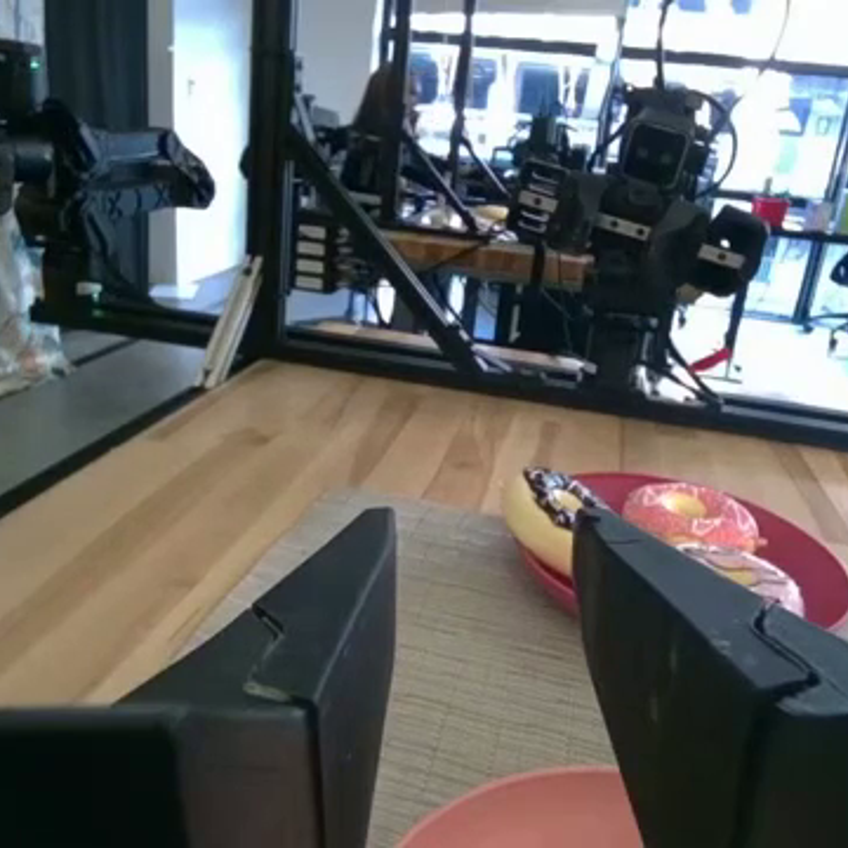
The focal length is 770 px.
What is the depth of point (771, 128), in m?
3.596
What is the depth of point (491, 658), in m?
0.380
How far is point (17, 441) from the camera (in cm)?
60.7
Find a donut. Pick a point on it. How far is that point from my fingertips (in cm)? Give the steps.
Where the fingertips would meet: at (502, 554), depth ≈ 10.9 cm
Donut: at (684, 514), depth ≈ 48.0 cm
Ahead = object depth - fingertip depth = 48.0 - 10.9 = 37.1 cm
Right of the fingertips ≈ 15.1 cm
Down from the fingertips ≈ 3.8 cm
Distance = √(ahead² + right² + down²) = √(37.1² + 15.1² + 3.8²) = 40.2 cm
